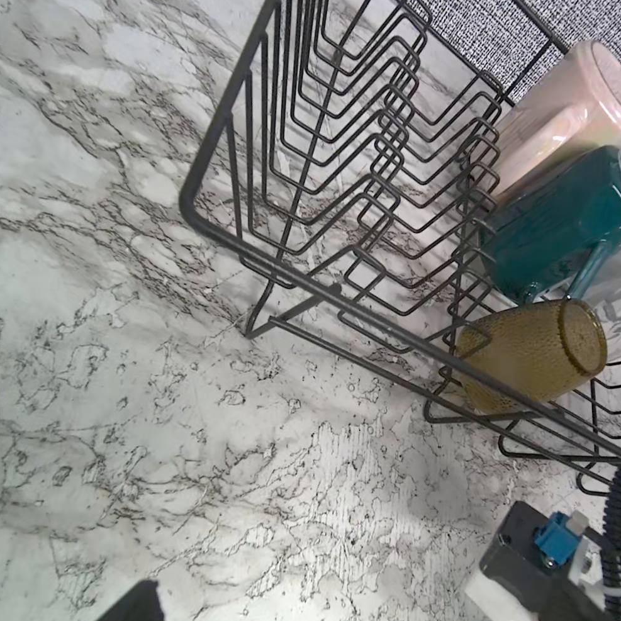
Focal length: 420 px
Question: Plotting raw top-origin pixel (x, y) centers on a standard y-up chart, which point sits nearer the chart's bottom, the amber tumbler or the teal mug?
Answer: The teal mug.

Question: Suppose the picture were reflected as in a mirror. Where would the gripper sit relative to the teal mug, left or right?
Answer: Right.

